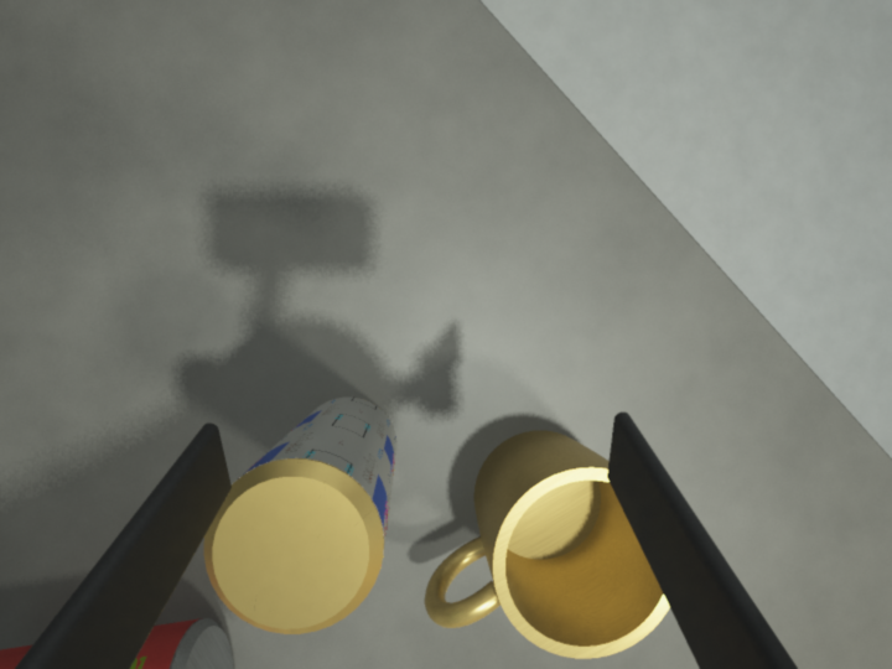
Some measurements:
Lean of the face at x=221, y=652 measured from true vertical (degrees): 0
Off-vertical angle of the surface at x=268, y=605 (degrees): 90
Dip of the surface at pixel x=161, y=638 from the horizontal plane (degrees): 86
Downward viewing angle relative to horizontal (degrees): 86
